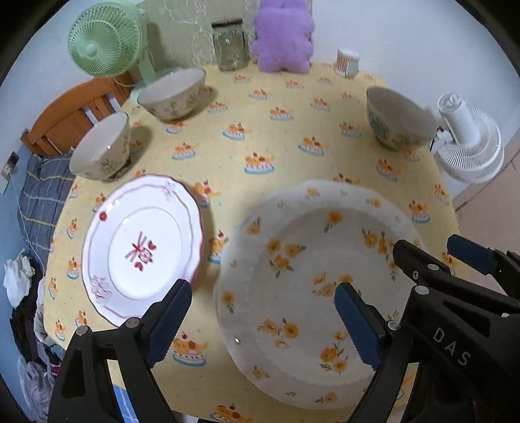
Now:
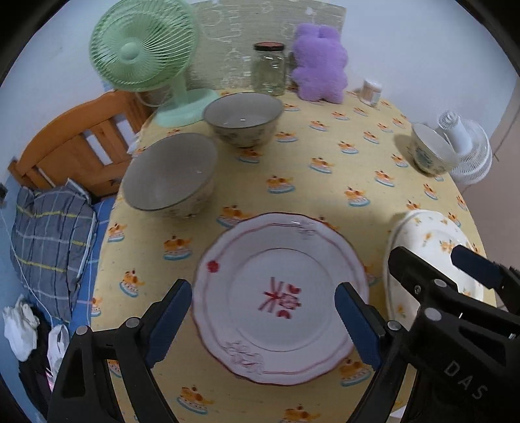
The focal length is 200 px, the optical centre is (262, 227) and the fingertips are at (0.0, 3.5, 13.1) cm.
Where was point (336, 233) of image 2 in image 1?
[189, 195]
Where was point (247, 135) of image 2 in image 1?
[164, 108]
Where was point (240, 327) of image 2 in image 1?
[110, 268]
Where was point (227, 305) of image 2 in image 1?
[108, 249]
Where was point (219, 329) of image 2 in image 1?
[94, 264]
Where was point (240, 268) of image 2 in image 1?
[123, 221]
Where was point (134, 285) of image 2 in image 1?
[73, 230]
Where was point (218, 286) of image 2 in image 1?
[104, 233]
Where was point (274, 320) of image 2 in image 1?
[131, 269]
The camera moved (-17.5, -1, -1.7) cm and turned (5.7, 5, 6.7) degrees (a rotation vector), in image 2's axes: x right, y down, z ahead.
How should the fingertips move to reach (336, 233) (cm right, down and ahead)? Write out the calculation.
Same point in image 1: (189, 195)
Lens distortion: small
With the camera's turn undone = (189, 195) rotated by (-5.7, -5, -6.7) degrees = (167, 224)
Shift in x = 167 - 336 = -169 px
Pixels from centre = 167 - 262 = -95 px
Depth = (focal length × move right - pixels from centre × move ahead) / shift = (200 × (-17.5) - (-95) × (-1.7)) / (-169) = (-3500 - 161.5) / (-169) = -3661.5 / (-169) = 21.7 cm
Right of the camera ≈ 8.5 cm
Down from the camera ≈ 0.7 cm
Offset = (right, down, depth) - fingertips = (8.5, 0.7, 21.7) - (0.0, 3.5, 13.1) = (8.5, -2.8, 8.6) cm
Would closing now pinch that exact spot? no
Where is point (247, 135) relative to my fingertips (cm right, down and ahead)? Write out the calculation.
Same point in image 1: (164, 108)
Lens distortion: too large to triangulate
Depth by eye ≈ 26.1 cm
Right of the camera ≈ -2.1 cm
Down from the camera ≈ -12.9 cm
Offset = (right, down, depth) - fingertips = (-2.1, -12.9, 26.1) - (0.0, 3.5, 13.1) = (-2.1, -16.4, 13.0) cm
Would closing now pinch that exact spot? no
